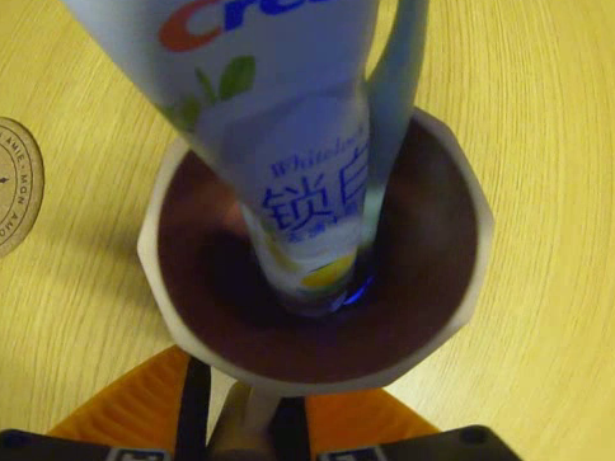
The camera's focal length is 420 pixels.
Query: Is the spot at pixel (501,174) at less than 10cm from the camera?
1: No
2: Yes
Result: 1
Query: Need depth of the spot at pixel (128,178) from the camera.
1: 26.7cm
2: 18.3cm
Result: 2
Query: Any idea how far the spot at pixel (541,163) is from the spot at pixel (393,389)?
1: 50.9cm
2: 94.2cm
3: 27.5cm
4: 14.9cm
Result: 4
Query: please estimate depth for the spot at pixel (264,175)
1: 3.3cm
2: 14.5cm
3: 6.9cm
Result: 3
Query: Looking at this photo, what's the depth of the spot at pixel (501,367)?
1: 18.4cm
2: 40.0cm
Result: 1
Query: At what distance from the camera does the spot at pixel (393,389) appear?
1: 29.1cm
2: 18.2cm
Result: 2
